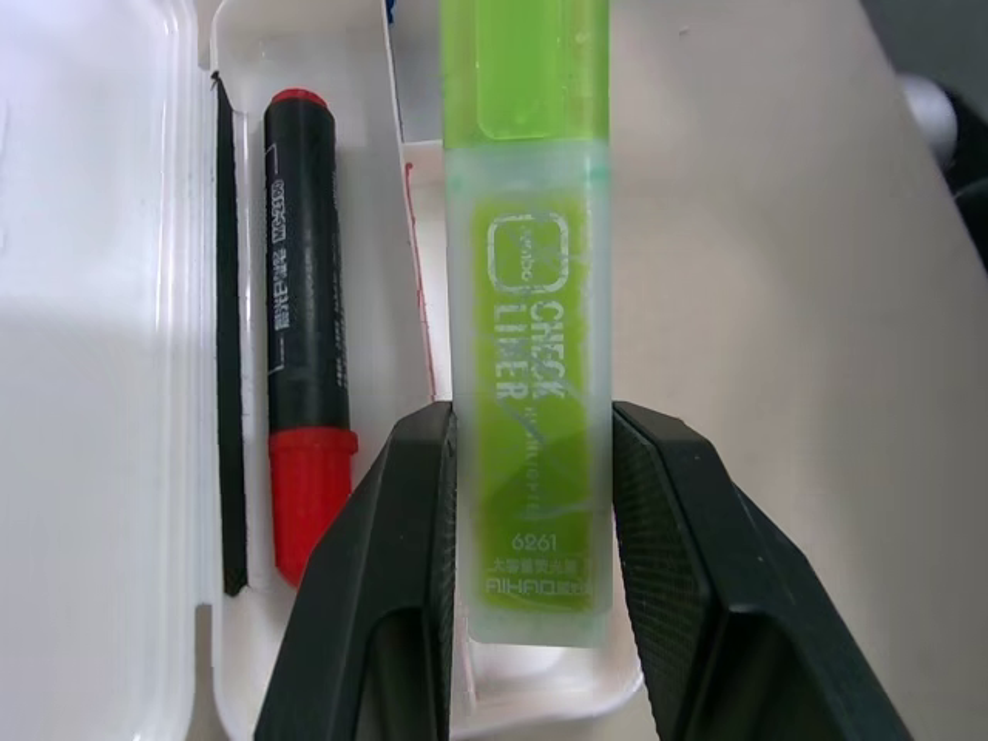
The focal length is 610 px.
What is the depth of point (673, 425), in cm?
8.4
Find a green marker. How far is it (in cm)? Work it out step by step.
Pixel: (525, 324)
Endpoints: (451, 325), (610, 324)
Size in pixels = √((610 - 451)² + (325 - 324)²) = 159 px
Actual size ≈ 2.4 cm
Distance = focal length × actual size / size in pixels = 610 × 2.4 / 159 = 9.2 cm
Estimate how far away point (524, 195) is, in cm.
8.5
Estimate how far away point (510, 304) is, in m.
0.09
